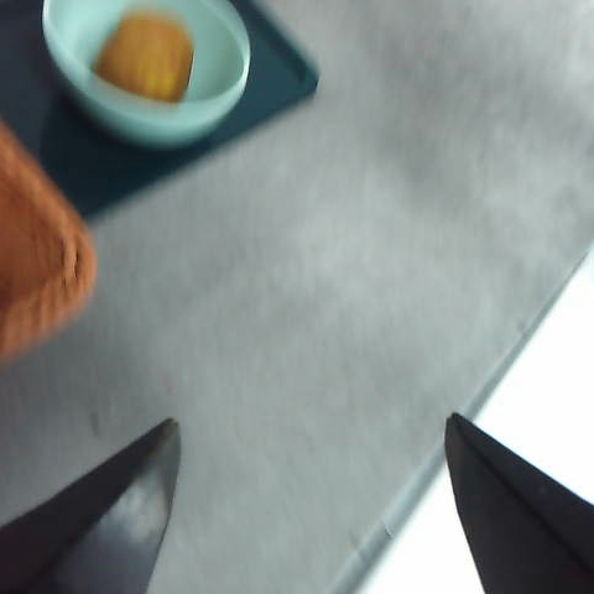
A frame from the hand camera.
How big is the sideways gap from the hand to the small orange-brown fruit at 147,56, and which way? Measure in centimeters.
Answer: left by 10.4 centimeters
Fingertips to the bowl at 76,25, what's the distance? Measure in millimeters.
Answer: 349 millimeters
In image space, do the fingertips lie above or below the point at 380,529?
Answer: above
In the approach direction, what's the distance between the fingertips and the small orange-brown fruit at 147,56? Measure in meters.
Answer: 0.275 meters
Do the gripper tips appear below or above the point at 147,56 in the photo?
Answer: below
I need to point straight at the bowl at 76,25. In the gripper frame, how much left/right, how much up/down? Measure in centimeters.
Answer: left by 15.4 centimeters, up by 10.8 centimeters
